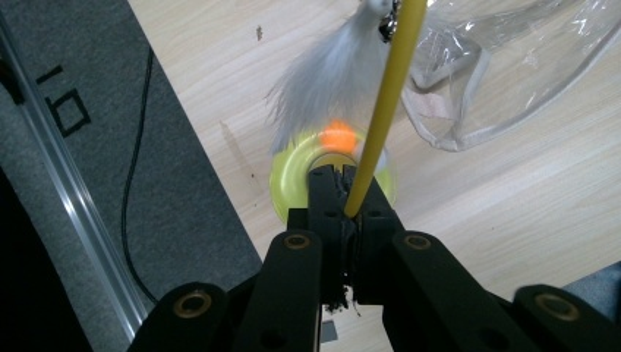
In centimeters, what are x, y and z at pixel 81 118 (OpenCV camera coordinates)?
(-74.1, -18.8, 101.9)

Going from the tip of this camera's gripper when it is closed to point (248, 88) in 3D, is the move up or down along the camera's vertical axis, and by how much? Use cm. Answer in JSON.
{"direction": "up", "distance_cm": 10.1}

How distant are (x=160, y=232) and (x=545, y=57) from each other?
1046 millimetres

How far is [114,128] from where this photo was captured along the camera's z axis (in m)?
1.012

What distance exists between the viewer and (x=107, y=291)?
3.360 ft

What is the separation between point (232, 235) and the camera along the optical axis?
99.5cm

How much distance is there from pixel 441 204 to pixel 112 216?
1.049m

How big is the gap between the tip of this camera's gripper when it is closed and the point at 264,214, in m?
0.242

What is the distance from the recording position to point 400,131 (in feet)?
1.089

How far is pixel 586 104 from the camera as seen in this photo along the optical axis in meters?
0.318

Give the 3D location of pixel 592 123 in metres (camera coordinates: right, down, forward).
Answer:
(0.284, -0.053, 0.318)

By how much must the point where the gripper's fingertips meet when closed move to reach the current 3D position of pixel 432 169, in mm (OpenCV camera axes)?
(118, -15, 218)

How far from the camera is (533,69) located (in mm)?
320

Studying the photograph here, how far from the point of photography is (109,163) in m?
1.018

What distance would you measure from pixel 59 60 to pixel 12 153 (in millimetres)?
340

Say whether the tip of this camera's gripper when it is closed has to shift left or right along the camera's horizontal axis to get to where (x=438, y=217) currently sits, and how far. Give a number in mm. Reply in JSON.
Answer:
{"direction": "right", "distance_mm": 125}

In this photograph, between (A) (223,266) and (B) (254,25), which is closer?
(B) (254,25)

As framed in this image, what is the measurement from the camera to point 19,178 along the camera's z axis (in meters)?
1.034

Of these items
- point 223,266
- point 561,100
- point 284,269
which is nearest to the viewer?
point 284,269

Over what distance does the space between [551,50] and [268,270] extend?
38.5 centimetres

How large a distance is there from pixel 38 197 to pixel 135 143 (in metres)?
0.376

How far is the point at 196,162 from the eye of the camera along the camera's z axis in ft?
3.264

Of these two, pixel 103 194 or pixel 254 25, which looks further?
pixel 103 194

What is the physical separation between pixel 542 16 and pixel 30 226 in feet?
4.626

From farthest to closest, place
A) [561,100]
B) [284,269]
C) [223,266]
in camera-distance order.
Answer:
[223,266]
[561,100]
[284,269]

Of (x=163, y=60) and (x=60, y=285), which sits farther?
(x=60, y=285)

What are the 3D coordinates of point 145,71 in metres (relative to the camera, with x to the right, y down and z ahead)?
(-0.521, -0.332, 0.998)
